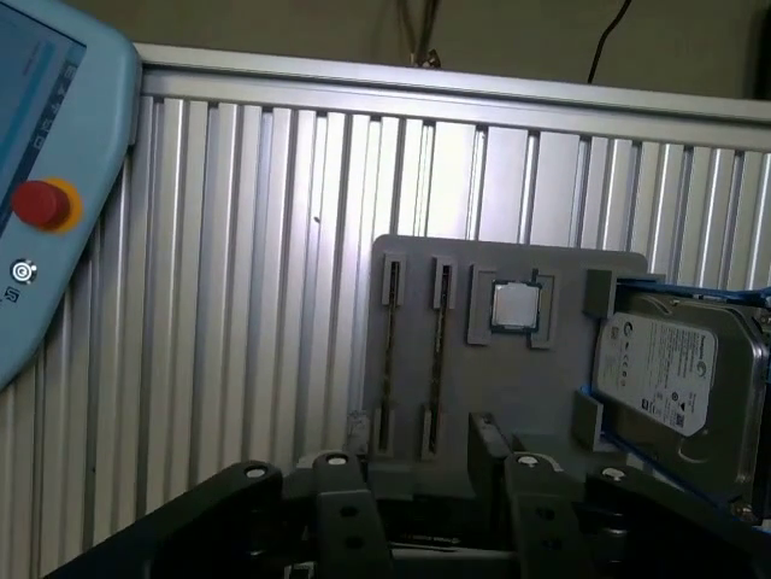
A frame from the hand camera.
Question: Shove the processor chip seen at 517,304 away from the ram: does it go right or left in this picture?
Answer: Right

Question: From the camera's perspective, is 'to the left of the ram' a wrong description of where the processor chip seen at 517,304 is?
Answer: Yes

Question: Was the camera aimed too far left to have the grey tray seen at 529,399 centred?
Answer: Yes

